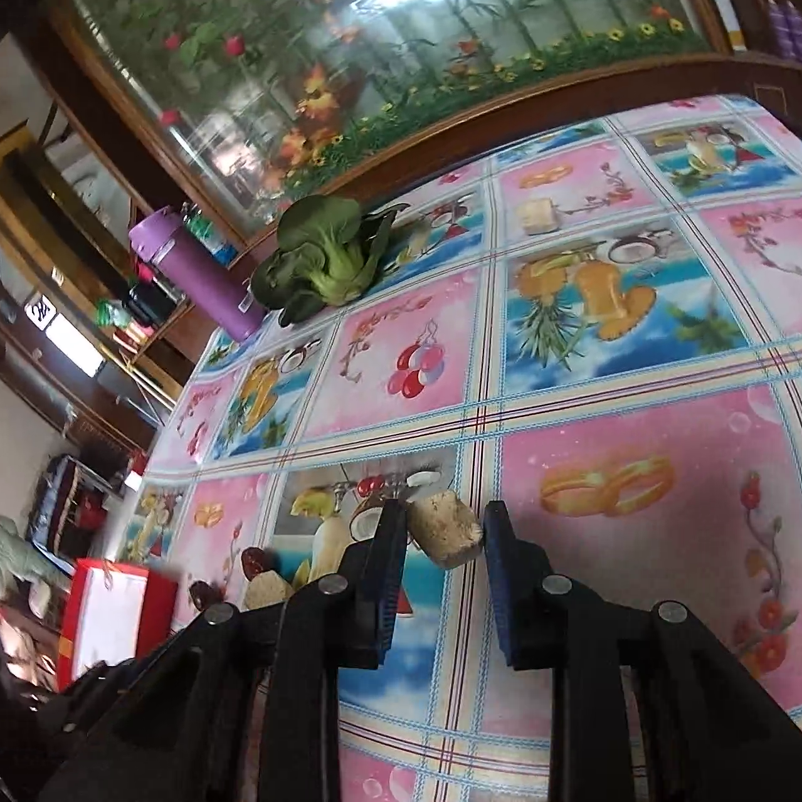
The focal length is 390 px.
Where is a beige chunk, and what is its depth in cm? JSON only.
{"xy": [443, 525], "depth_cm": 11.6}
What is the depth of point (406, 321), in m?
0.272
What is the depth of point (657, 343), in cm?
16.0
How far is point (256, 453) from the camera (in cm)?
27.3
